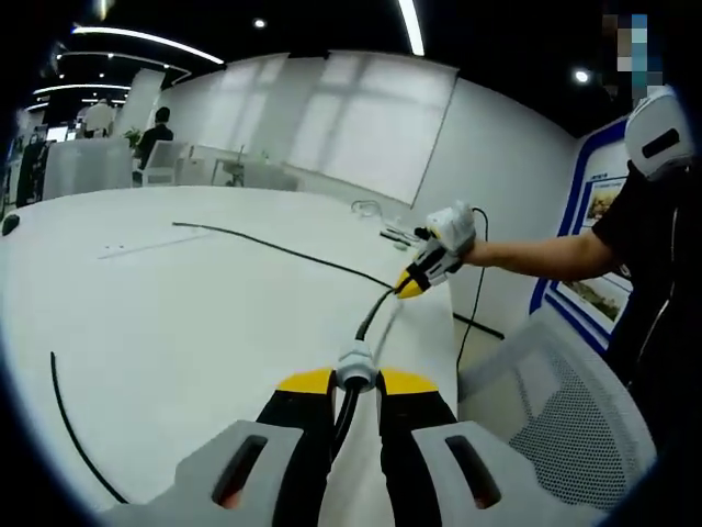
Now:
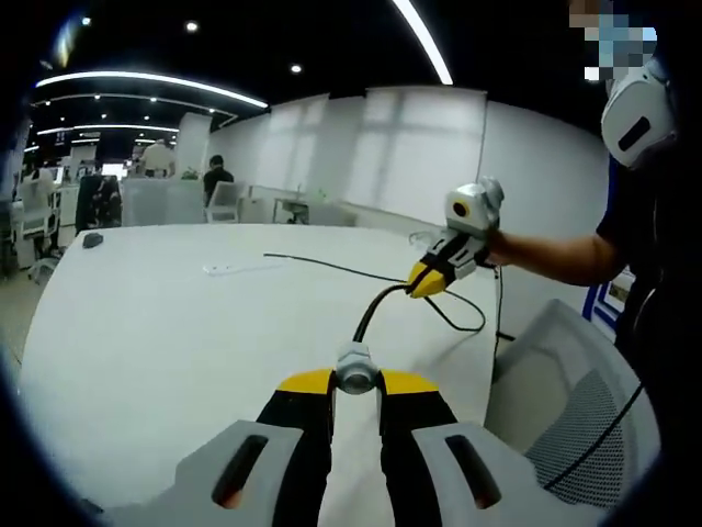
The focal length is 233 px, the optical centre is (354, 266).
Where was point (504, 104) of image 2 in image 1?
[474, 84]
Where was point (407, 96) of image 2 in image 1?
[371, 61]
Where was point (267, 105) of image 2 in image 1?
[223, 62]
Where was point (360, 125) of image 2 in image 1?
[316, 87]
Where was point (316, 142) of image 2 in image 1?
[267, 101]
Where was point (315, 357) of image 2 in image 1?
[189, 399]
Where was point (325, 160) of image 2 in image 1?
[272, 120]
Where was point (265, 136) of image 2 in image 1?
[216, 94]
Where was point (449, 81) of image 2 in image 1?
[420, 52]
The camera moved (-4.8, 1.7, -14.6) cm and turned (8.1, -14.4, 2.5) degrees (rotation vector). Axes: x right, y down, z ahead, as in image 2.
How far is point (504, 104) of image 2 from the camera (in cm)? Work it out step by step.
Match in image 1: (474, 84)
Lens distortion: too large to triangulate
Estimated depth ≈ 175.4 cm
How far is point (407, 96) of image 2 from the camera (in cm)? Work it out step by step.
Match in image 1: (371, 61)
Lens distortion: too large to triangulate
Estimated depth ≈ 236.4 cm
